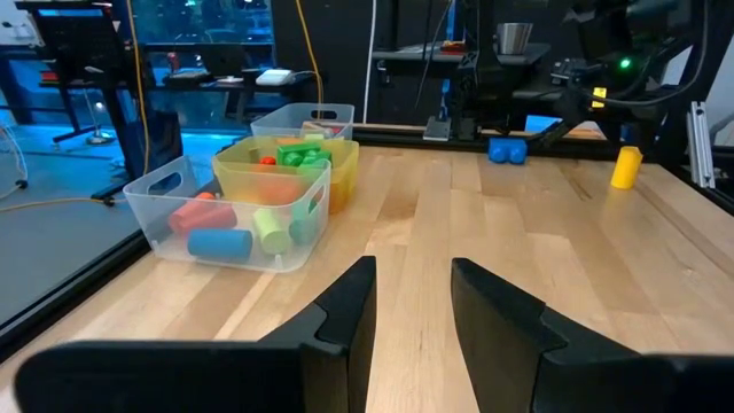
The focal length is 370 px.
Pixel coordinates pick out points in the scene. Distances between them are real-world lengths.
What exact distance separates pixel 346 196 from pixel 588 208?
33.9cm

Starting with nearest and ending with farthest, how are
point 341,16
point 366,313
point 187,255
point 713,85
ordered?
point 366,313 < point 187,255 < point 713,85 < point 341,16

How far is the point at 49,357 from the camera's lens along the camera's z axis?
36 millimetres

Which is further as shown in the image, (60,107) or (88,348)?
(60,107)

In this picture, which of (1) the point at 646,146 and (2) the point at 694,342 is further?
(1) the point at 646,146

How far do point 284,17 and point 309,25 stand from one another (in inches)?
8.28

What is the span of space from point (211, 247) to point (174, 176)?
13.5 cm

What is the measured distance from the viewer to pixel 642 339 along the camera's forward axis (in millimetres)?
301

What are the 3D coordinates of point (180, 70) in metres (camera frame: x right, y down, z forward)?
(-1.160, -0.854, 2.249)

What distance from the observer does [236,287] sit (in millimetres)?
367

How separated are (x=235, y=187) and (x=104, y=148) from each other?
3753 millimetres

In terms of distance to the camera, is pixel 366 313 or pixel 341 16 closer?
pixel 366 313

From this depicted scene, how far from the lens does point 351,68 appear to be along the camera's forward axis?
8.455 feet

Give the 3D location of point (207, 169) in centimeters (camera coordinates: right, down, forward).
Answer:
(-22.5, -5.7, 51.0)

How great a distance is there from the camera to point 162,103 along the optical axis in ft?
8.910

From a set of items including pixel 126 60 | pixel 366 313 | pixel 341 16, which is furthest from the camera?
pixel 341 16

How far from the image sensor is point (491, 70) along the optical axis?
66.3cm

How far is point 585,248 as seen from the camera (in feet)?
1.386

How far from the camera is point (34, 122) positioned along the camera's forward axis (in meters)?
3.634

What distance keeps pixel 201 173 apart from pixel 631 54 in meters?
0.591

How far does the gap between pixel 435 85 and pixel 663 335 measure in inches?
38.65

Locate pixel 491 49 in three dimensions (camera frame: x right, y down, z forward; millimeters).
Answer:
(215, -285, 657)

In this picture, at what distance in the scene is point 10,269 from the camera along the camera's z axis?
1.830 metres
